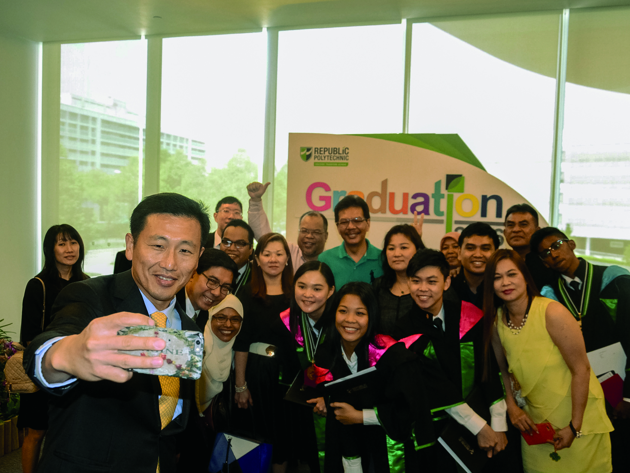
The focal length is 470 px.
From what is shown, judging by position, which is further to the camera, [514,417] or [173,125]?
[173,125]

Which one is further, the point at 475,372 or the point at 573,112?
the point at 573,112

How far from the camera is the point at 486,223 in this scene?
3.67m

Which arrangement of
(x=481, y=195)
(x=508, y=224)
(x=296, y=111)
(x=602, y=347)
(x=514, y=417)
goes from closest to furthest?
(x=514, y=417) → (x=602, y=347) → (x=508, y=224) → (x=481, y=195) → (x=296, y=111)

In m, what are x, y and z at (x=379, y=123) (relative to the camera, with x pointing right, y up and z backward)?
(0.78, 1.36, -5.64)

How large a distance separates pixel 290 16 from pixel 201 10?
3.34 feet

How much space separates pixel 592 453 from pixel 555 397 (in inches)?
12.3

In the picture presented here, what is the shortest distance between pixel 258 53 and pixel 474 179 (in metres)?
3.25

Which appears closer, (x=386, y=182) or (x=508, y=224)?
(x=508, y=224)

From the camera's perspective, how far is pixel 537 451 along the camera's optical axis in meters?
2.34

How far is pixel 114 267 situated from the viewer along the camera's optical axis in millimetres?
5507

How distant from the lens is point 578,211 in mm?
5087

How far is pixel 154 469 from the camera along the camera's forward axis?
48.4 inches

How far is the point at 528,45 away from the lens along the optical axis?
204 inches

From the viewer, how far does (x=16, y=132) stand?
254 inches

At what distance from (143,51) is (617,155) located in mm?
5991

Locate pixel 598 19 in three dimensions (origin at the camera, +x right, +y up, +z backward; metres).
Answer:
(3.03, 2.32, -4.96)

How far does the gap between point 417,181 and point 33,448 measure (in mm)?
3773

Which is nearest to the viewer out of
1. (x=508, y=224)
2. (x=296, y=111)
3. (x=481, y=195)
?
(x=508, y=224)

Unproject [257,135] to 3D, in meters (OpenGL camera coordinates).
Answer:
(-0.75, 1.31, -6.04)

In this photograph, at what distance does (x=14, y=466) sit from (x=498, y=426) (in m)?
3.29

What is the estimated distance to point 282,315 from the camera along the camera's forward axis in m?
2.84

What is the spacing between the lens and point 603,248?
16.5ft
